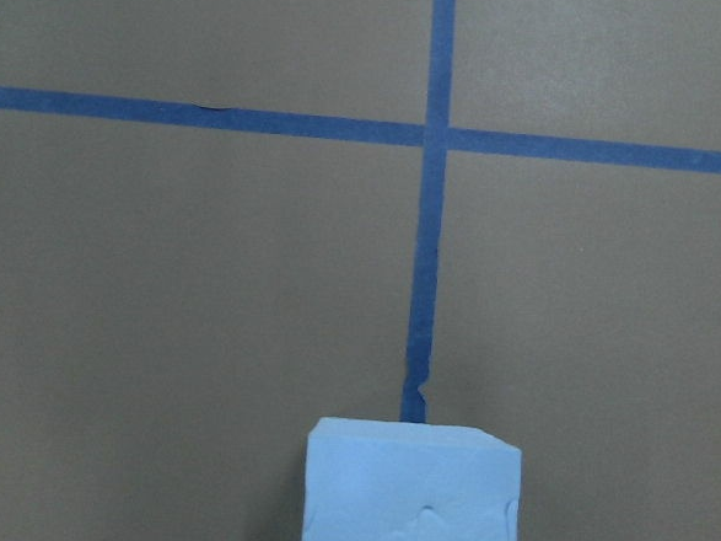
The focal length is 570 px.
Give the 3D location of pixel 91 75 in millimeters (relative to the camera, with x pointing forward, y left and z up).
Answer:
(243, 116, 84)

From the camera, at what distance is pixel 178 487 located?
21.4cm

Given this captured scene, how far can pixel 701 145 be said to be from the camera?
0.789 feet

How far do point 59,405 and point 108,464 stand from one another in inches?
1.18

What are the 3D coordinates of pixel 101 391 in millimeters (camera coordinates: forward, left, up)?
(220, 101, -47)

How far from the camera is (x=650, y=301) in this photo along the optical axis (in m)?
0.229

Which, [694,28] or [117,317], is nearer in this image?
[117,317]

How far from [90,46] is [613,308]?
248mm

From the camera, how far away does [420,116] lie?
24.1cm

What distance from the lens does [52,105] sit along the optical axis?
0.240 m

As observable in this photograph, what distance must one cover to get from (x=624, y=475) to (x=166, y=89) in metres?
0.242

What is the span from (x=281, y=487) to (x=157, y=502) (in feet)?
0.153

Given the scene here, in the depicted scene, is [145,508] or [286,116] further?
[286,116]

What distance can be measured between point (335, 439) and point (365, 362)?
6.7cm

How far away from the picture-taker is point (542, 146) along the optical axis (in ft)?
0.786

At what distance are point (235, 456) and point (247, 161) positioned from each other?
11.8cm

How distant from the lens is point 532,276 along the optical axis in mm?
230

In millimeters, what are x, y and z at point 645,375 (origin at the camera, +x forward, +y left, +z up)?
(224, -112, -41)

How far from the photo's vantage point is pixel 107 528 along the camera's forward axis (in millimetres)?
211

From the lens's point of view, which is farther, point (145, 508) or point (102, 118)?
point (102, 118)

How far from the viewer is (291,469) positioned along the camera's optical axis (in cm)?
21.6
